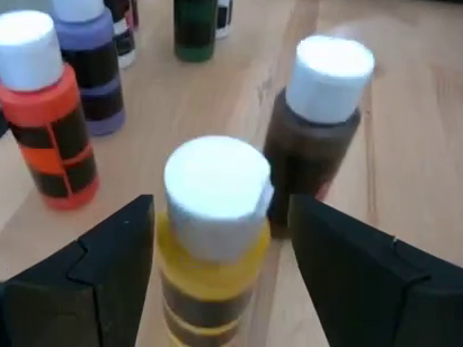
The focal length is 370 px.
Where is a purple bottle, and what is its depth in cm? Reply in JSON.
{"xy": [82, 15], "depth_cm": 18.0}
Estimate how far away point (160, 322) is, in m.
0.157
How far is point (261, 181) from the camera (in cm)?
8.5
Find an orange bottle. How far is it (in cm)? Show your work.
Location: (37, 89)
Edge pixels: (7, 119), (79, 101)
Span in the image = √((79 - 7)² + (119 - 101)²) = 74 px
True span ≈ 3.0 cm
Distance from the camera = focal length · true span / span in the image = 370 · 3.0 / 74 = 15.0 cm
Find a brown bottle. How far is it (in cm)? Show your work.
Location: (314, 115)
Edge pixels: (268, 126), (347, 147)
Span in the image = √((347 - 268)² + (147 - 126)²) = 82 px
True span ≈ 3.0 cm
Distance from the camera = focal length · true span / span in the image = 370 · 3.0 / 82 = 13.5 cm
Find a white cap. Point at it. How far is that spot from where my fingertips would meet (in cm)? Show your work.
Where the fingertips would meet: pixel (220, 208), depth ≈ 10.9 cm
White cap: pixel (217, 171), depth ≈ 8.7 cm
Forward = object depth - fingertip depth = 8.7 - 10.9 = -2.2 cm
Right of the fingertips ≈ -0.3 cm
Down from the fingertips ≈ -1.2 cm
Distance = √(forward² + right² + down²) = √((-2.2)² + (-0.3)² + (-1.2)²) = 2.5 cm
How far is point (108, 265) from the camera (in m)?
0.065
